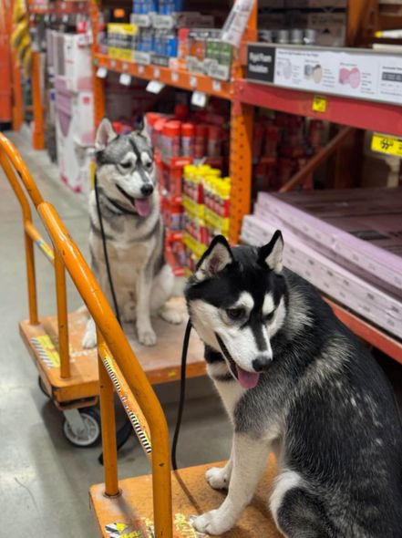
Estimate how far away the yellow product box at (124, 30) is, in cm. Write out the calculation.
Edges: (107, 28), (137, 30)
Physical span ≈ 21.8 cm
Apparent span = √((137 - 107)² + (30 - 28)²) = 30 px
Focal length ≈ 640 px
Depth = focal length × physical span / apparent span = 640 × 21.8 / 30 = 465.1 cm
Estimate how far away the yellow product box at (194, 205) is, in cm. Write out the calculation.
Edges: (182, 201), (204, 213)
Physical span ≈ 15.8 cm
Apparent span = √((204 - 182)² + (213 - 201)²) = 25 px
Depth = focal length × physical span / apparent span = 640 × 15.8 / 25 = 404.5 cm
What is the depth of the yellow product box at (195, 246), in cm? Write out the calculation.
Edges: (182, 233), (206, 248)
Physical span ≈ 18.4 cm
Apparent span = √((206 - 182)² + (248 - 233)²) = 28 px
Depth = focal length × physical span / apparent span = 640 × 18.4 / 28 = 420.6 cm
